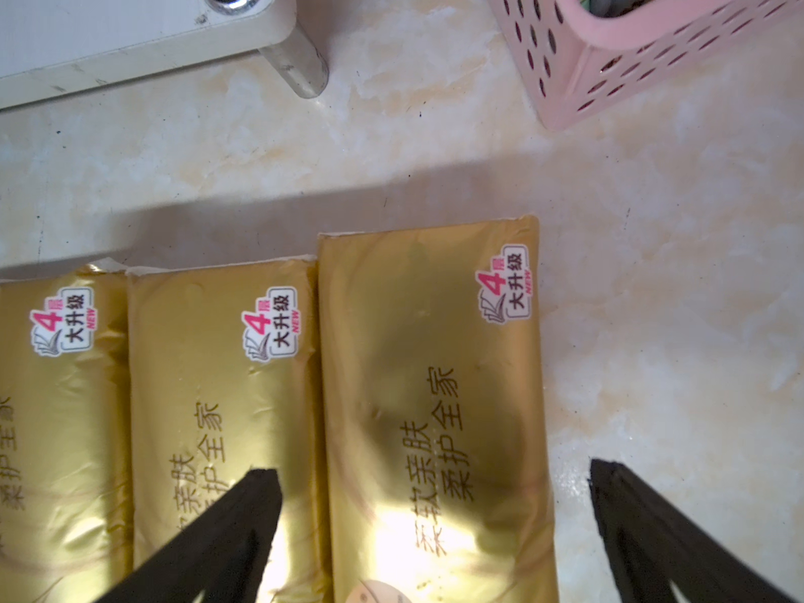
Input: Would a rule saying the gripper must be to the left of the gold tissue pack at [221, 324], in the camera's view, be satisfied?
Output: no
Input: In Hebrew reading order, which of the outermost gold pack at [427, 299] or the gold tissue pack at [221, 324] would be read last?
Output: the gold tissue pack
